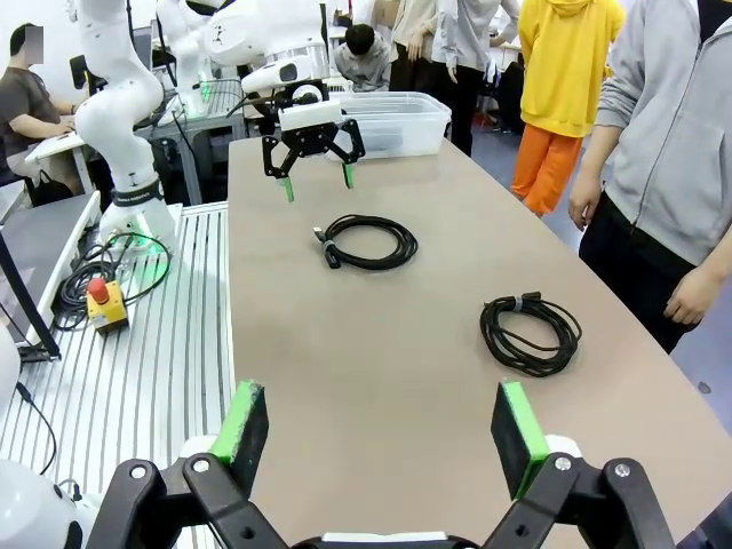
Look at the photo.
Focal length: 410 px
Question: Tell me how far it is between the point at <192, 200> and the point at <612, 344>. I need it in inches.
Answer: Roughly 80.6 in in a straight line.

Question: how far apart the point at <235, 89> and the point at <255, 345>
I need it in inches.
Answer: They're about 86.4 in apart.

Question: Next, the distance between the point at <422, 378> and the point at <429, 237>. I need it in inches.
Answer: ~12.0 in

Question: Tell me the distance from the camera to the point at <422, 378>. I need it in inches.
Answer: It's roughly 19.2 in from the lens.

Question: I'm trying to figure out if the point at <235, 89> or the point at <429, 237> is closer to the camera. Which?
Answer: The point at <429, 237> is in front.

